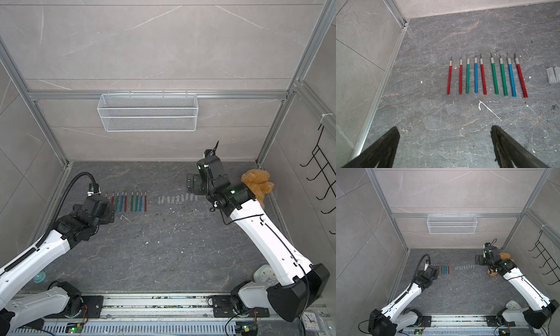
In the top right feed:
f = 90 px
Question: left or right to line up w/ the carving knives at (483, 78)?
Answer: Right

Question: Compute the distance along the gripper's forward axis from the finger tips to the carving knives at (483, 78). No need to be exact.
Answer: 20cm

